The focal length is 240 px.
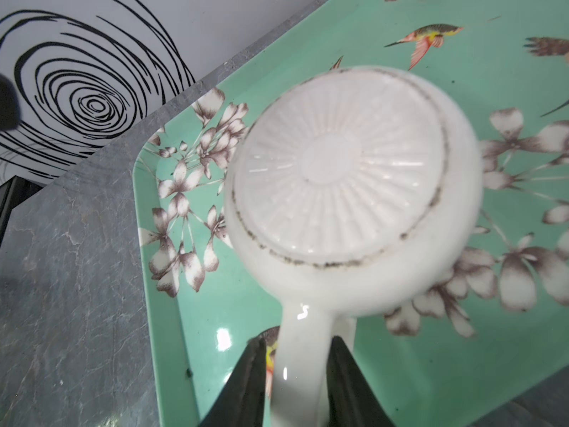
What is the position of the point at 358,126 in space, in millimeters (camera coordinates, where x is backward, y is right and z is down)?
(-93, 30, -32)

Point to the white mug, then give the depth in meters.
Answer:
[338,173], 0.089 meters

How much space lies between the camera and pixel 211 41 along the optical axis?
1.158 ft

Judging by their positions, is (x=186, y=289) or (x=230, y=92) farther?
(x=230, y=92)

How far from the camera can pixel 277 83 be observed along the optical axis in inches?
9.69

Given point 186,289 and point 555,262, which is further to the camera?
point 186,289

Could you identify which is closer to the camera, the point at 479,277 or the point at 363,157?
the point at 363,157

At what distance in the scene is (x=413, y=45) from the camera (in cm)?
19.9

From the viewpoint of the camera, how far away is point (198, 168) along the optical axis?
0.242m

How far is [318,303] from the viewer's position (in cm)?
8.0

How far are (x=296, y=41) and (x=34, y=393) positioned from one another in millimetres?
397

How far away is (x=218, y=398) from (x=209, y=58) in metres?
0.414

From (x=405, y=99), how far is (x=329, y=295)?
0.075m

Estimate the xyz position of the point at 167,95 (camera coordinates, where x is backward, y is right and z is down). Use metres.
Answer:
(-0.390, -0.187, -0.177)

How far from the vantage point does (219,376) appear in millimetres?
157

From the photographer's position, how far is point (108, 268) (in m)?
0.241

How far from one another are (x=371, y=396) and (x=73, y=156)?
0.528 meters

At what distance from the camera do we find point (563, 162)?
0.417 ft
